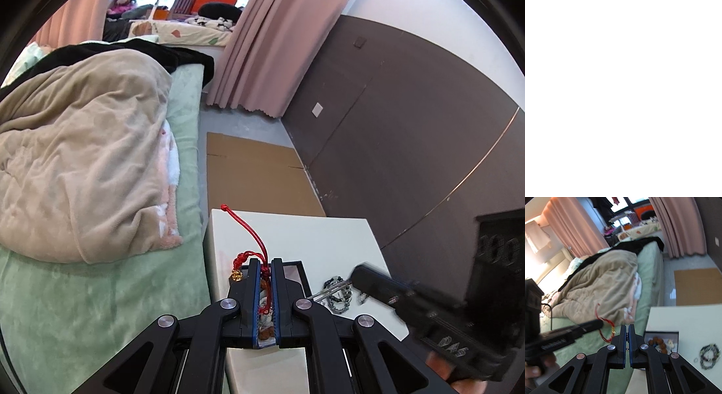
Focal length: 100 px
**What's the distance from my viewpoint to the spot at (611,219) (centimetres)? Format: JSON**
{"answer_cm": 140.2}

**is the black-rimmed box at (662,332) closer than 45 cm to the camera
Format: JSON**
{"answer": true}

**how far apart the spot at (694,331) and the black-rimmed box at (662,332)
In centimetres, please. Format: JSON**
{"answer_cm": 12.0}

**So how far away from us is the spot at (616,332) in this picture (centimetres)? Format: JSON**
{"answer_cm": 38.6}

